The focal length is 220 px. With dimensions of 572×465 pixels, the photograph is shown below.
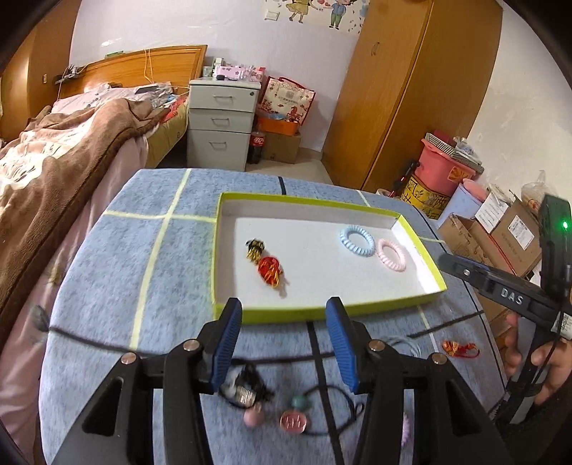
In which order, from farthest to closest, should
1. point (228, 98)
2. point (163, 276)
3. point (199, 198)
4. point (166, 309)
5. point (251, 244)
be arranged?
point (228, 98) > point (199, 198) > point (251, 244) > point (163, 276) > point (166, 309)

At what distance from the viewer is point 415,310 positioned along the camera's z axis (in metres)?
0.227

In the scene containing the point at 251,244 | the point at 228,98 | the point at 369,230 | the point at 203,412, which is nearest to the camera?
the point at 203,412

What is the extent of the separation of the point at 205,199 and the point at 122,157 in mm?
457

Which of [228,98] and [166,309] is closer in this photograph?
[166,309]

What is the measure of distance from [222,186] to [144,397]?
29.7 cm

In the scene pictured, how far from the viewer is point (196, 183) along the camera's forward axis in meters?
0.304

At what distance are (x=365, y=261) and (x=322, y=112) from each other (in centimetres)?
163.4

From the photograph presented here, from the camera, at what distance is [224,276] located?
0.673 ft

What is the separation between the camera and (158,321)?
157mm

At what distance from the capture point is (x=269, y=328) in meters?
0.181

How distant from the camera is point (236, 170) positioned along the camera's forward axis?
1323mm

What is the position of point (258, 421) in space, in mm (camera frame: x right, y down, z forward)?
(-17, 122, 117)

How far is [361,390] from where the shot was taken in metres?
0.061

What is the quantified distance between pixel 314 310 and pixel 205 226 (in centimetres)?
15.8

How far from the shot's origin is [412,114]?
0.770m

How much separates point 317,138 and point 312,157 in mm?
177

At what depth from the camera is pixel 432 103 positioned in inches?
27.89

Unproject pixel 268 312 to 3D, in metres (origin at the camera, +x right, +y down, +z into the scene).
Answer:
(-0.011, 0.050, 0.163)

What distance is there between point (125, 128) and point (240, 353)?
0.730m

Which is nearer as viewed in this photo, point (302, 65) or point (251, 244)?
point (251, 244)

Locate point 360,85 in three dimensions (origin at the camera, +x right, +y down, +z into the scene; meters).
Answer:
(0.485, -1.003, 1.043)
